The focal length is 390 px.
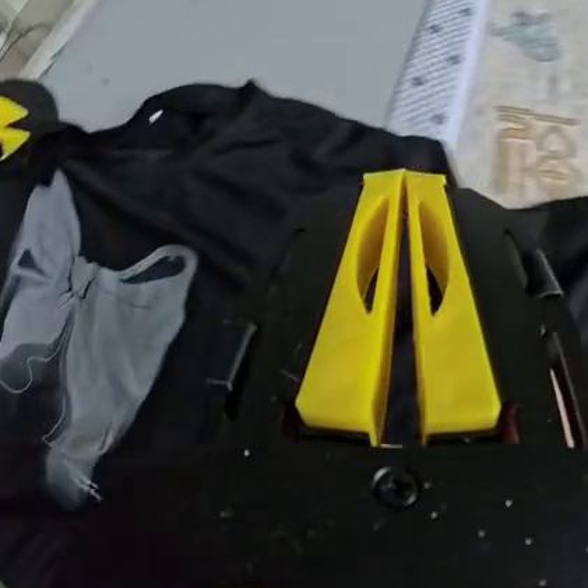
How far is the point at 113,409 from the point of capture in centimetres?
30.4

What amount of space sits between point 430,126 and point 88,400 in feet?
1.15

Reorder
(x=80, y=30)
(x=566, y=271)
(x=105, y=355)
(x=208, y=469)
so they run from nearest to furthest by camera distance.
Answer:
(x=208, y=469) < (x=566, y=271) < (x=105, y=355) < (x=80, y=30)

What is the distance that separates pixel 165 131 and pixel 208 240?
114mm

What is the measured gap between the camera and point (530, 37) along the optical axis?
0.824 ft

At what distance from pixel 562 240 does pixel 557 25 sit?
220mm

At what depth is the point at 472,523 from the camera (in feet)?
0.15

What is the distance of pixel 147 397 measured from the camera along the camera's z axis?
296mm

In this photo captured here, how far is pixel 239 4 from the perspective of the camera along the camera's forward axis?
338 mm

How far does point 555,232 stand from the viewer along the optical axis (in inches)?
8.82

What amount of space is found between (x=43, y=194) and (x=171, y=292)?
0.20m

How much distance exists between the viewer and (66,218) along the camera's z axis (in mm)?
346

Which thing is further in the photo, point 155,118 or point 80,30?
point 80,30

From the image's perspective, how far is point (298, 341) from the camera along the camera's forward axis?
77mm

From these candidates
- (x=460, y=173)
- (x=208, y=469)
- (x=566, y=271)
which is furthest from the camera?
(x=460, y=173)

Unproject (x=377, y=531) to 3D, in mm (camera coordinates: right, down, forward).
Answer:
(9, 33, 49)

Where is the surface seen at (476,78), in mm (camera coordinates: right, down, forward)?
(147, -174, 263)

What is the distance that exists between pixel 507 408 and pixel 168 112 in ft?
1.16

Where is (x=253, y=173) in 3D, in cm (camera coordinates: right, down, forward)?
(-3.3, -8.9, 29.2)

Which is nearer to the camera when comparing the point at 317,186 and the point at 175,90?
the point at 317,186

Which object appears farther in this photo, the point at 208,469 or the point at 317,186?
the point at 317,186

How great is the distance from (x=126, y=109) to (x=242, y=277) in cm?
22.1

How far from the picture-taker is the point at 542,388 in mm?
60
